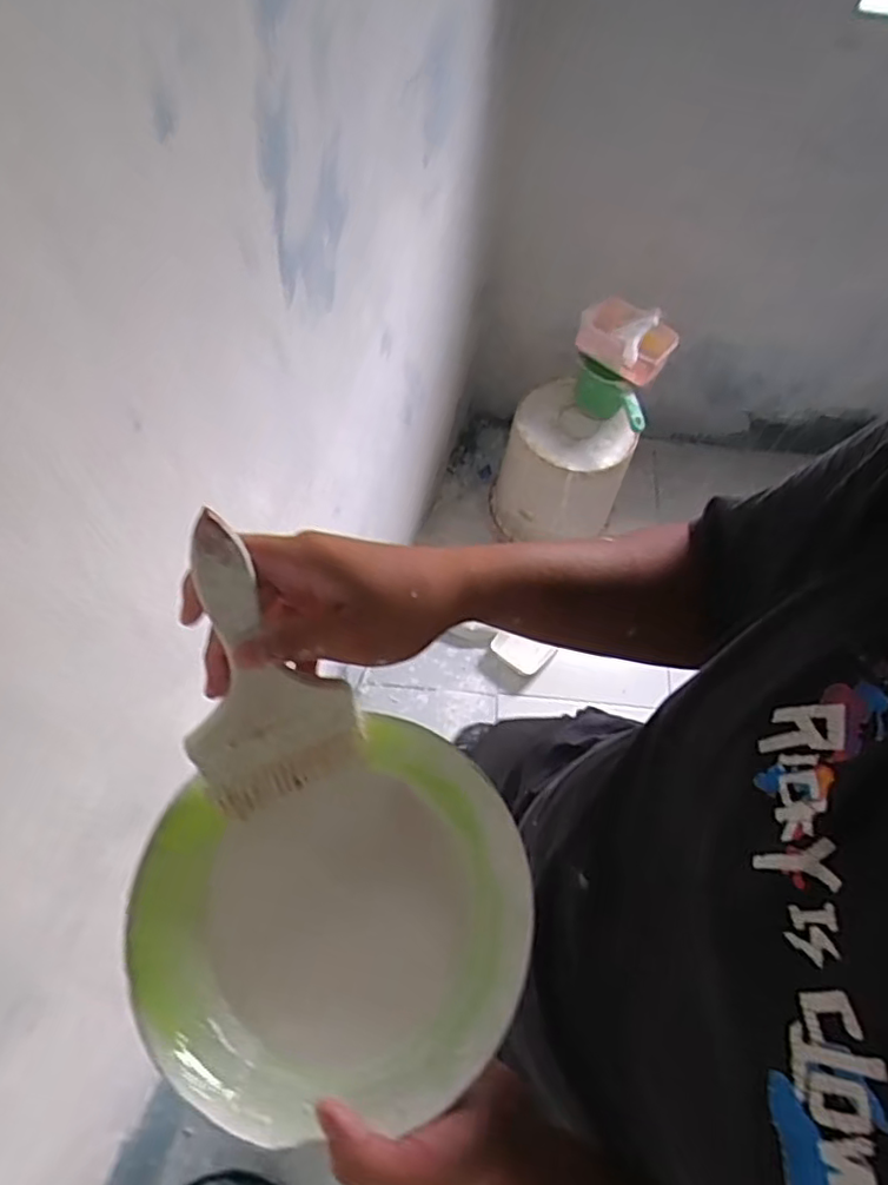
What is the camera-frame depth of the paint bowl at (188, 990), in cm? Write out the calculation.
Opposite edges: (391, 716), (391, 1134)
Real size across the line of sight ≈ 23.6 cm
Apparent size = 1134 - 716 = 418 px
Focal length ≈ 720 px
Distance = focal length * real size / apparent size = 720 * 23.6 / 418 = 40.7 cm
